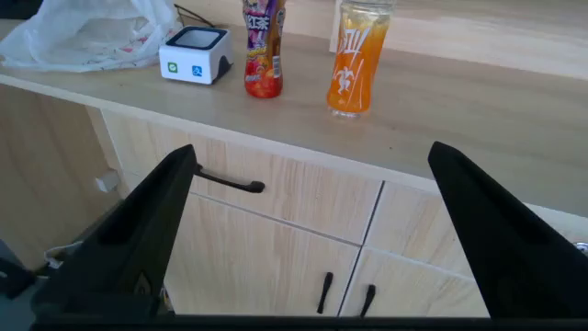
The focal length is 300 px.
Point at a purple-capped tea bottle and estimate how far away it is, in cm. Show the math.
Location: (262, 48)
Edge pixels: (247, 49), (280, 49)
Span in the image = 280 - 247 = 33 px
Actual span ≈ 5.0 cm
Depth = focal length · actual span / span in the image = 300 · 5.0 / 33 = 45.5 cm
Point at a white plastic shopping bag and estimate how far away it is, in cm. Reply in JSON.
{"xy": [88, 37], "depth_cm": 68.9}
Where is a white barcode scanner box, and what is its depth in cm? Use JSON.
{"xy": [194, 54], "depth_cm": 50.2}
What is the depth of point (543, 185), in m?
0.37
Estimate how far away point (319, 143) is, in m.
0.41
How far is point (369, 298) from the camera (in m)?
0.54
